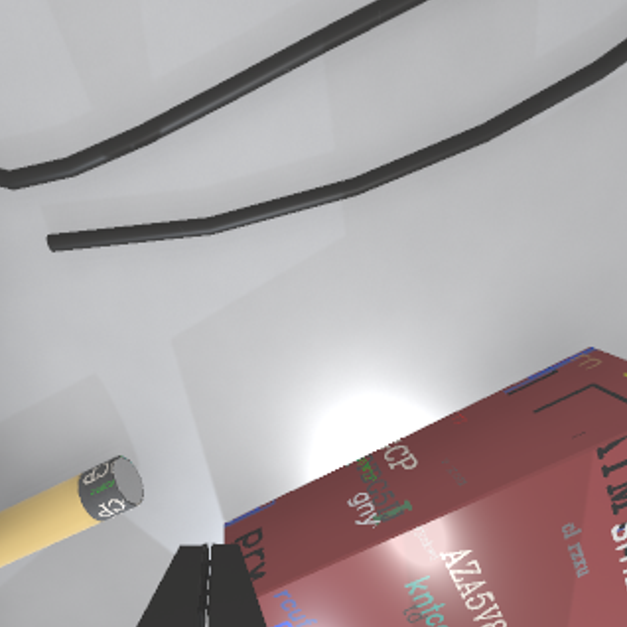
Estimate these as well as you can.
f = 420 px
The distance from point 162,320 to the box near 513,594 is 156 mm.
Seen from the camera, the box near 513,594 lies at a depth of 144 mm.
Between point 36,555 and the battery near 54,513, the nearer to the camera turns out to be the battery near 54,513.
